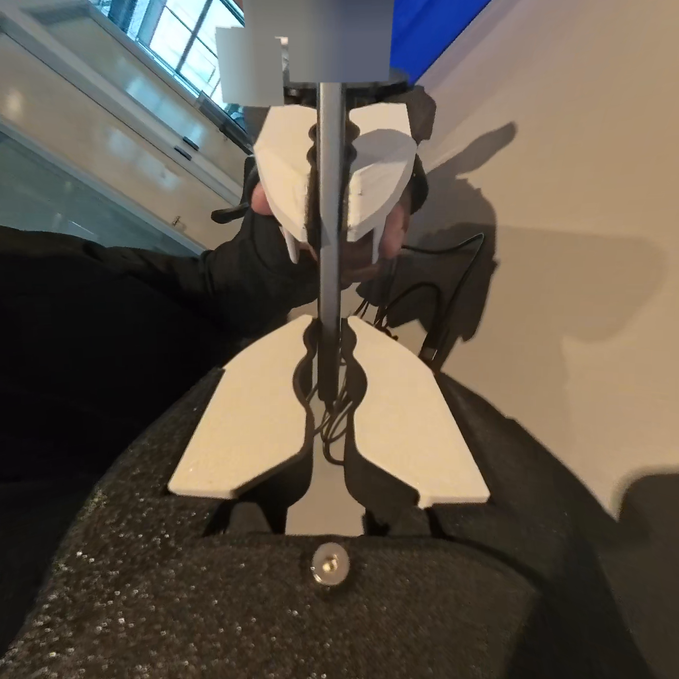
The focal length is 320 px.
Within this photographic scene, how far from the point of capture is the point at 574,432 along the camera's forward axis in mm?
130

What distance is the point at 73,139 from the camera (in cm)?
215.6

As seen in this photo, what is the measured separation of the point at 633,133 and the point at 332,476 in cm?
25.4

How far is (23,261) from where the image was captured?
0.294 meters

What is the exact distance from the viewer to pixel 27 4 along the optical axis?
7.551ft

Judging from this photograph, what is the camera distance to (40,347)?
0.863ft

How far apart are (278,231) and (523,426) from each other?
23.1 centimetres

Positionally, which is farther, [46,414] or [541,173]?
[46,414]

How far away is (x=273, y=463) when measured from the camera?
67mm

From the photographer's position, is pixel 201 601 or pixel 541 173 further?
pixel 541 173

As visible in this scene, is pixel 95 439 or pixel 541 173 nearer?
pixel 541 173

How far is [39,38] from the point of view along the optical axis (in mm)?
2221

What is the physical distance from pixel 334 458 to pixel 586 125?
0.838ft

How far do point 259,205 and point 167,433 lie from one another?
0.383 feet

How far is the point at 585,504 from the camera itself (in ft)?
0.386

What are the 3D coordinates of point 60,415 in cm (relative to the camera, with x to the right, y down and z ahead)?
(-22.3, 6.1, 24.7)

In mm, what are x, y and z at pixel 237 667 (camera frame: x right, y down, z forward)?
(-13, 40, 39)

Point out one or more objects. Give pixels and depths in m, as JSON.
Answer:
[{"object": "loose black USB plug", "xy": [434, 341], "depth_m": 0.202}, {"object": "white table", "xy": [587, 164], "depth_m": 0.182}]
